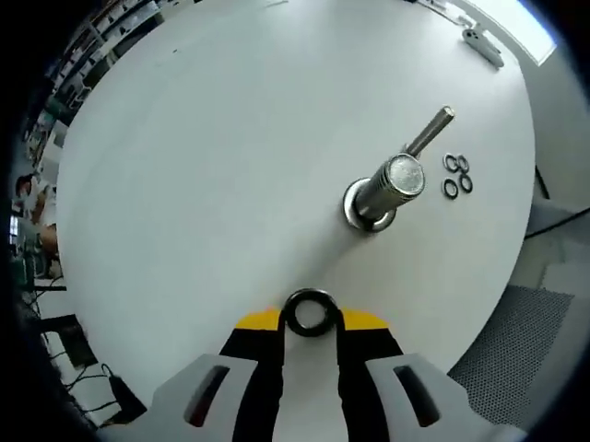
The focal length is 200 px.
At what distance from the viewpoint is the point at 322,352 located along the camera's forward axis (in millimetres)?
125

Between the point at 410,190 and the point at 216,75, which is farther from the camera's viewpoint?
the point at 216,75

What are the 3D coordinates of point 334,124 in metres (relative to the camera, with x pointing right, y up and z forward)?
(0.022, 0.083, 0.147)

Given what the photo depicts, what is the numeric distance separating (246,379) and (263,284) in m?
0.086

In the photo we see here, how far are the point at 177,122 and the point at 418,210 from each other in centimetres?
24.9

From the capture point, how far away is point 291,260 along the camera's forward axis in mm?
134

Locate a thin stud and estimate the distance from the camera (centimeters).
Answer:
(427, 132), 10.0 centimeters

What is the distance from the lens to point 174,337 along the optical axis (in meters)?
0.127

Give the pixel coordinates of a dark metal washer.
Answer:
(310, 296)

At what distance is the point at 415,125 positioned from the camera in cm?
14.6

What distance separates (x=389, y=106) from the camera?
0.489 ft

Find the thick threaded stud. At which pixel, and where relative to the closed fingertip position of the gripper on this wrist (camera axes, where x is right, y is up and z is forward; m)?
[395, 181], offset (0.036, 0.067, -0.056)

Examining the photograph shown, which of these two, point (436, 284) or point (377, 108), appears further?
point (377, 108)

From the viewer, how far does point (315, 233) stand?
13.6 centimetres

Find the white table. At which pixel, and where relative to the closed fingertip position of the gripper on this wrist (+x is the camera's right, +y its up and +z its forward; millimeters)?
(203, 156), offset (-89, 111, 22)

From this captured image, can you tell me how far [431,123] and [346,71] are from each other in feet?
0.407

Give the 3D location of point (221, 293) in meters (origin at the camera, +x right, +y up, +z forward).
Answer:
(-0.065, -0.052, 0.132)

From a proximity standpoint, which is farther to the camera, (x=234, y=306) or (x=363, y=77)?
(x=363, y=77)

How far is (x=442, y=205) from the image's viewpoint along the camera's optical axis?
0.136m

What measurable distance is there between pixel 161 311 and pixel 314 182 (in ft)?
0.588

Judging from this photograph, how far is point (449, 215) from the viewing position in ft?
0.442
